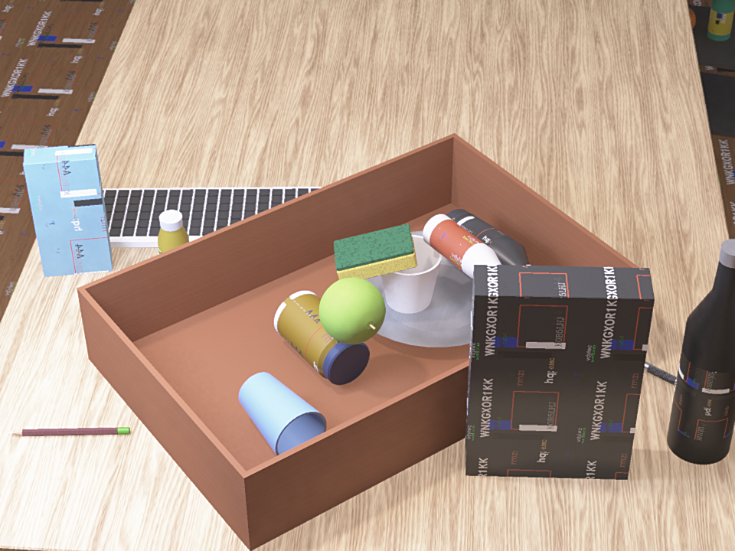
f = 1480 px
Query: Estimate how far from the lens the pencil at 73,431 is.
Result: 1.82 m
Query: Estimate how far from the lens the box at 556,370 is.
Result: 1.65 m
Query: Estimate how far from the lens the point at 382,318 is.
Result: 1.82 m
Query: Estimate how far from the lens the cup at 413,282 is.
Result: 1.94 m
